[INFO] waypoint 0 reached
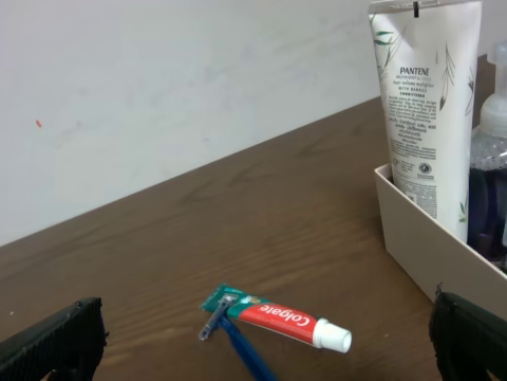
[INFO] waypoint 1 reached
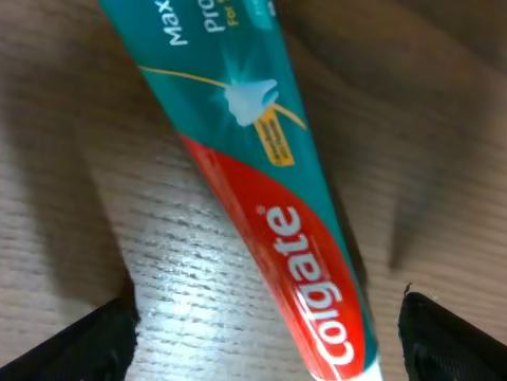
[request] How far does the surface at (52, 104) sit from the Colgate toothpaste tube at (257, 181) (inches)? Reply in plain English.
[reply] Best guess: 1.9 in.
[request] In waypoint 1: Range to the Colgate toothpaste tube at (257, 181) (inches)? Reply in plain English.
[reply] Around 2.7 in.
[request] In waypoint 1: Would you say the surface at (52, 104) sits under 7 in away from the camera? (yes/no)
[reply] yes
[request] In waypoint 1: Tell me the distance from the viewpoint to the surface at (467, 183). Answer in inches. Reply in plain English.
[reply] The surface at (467, 183) sits about 3.9 in away.
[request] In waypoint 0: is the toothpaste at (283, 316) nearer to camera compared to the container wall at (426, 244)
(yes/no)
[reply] no
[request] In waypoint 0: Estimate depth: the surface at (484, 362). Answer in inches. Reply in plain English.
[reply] Around 2.8 in.
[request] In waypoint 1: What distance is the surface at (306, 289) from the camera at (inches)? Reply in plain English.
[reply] It's 3.1 in away.
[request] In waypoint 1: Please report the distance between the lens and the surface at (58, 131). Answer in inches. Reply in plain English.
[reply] 3.1 in from the camera.
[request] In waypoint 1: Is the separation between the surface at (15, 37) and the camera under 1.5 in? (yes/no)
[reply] no
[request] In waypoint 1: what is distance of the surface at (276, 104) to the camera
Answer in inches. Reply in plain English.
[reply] Around 2.6 in.
